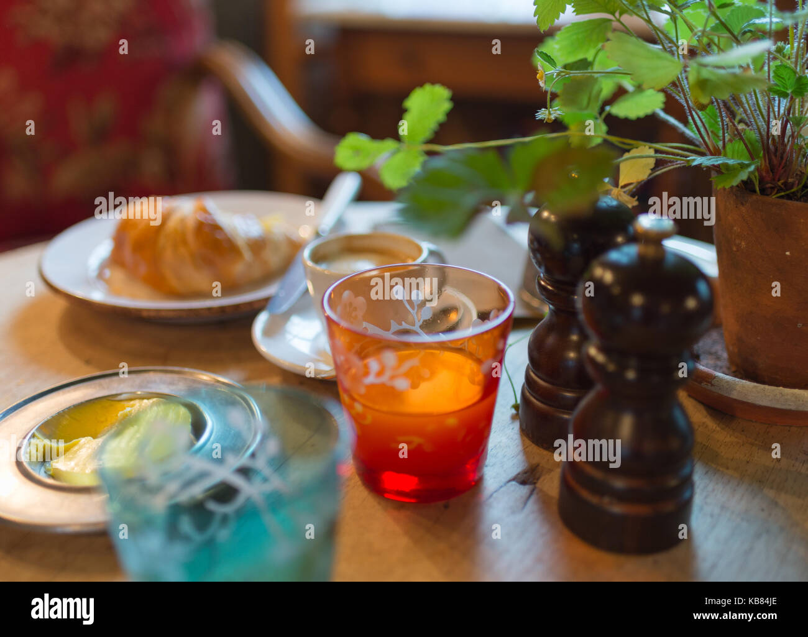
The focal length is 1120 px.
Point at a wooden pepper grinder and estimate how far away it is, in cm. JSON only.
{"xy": [636, 397], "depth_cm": 46.3}
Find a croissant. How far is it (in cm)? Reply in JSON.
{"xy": [201, 247], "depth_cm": 70.0}
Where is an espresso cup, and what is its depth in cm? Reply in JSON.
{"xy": [358, 258], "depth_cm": 61.2}
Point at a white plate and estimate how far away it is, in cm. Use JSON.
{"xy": [96, 247], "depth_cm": 74.4}
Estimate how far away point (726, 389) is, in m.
0.554
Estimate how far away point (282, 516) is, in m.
0.442
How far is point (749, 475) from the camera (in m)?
0.524
